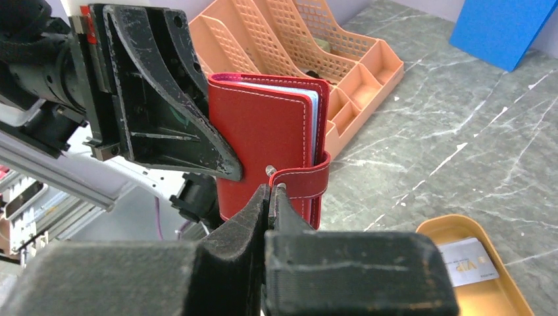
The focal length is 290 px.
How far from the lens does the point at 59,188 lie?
68.0cm

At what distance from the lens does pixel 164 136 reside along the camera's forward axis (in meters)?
0.189

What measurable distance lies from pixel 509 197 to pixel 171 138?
0.545 meters

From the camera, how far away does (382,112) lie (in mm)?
650

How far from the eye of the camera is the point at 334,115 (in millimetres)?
647

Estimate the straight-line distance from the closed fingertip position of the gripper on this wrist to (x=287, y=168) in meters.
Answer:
0.023

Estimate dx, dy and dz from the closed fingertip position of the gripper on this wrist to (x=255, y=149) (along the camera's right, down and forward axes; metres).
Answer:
(-0.011, -0.023, 0.024)

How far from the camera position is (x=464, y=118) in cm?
57.8

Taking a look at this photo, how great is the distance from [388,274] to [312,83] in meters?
0.143

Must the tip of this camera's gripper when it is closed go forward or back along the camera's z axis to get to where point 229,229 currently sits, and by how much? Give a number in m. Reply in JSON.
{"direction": "back", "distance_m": 0.063}

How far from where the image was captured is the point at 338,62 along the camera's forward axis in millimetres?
689

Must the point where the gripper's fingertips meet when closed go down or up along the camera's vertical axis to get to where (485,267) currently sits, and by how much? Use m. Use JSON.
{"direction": "down", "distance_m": 0.144}

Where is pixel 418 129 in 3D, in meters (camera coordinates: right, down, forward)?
(0.283, -0.057, 0.600)

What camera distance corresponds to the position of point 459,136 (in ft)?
1.842

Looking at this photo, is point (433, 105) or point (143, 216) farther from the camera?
point (143, 216)

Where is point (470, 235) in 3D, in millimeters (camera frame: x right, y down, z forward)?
(298, 126, 452)

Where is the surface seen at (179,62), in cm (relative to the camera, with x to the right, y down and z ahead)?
(-7.1, -6.3, 19.2)

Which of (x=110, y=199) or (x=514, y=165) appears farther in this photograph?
(x=110, y=199)

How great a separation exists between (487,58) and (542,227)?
0.378 metres

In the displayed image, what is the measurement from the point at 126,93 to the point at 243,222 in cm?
13.7

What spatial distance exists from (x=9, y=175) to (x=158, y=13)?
48.19 inches

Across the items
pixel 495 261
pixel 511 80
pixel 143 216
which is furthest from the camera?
pixel 143 216

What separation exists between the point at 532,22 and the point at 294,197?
0.657m

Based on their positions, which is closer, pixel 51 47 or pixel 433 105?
pixel 51 47

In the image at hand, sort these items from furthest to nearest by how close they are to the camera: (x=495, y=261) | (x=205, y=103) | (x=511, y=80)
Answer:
1. (x=511, y=80)
2. (x=495, y=261)
3. (x=205, y=103)

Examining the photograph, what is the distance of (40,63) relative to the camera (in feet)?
0.673

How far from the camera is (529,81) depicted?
573 mm
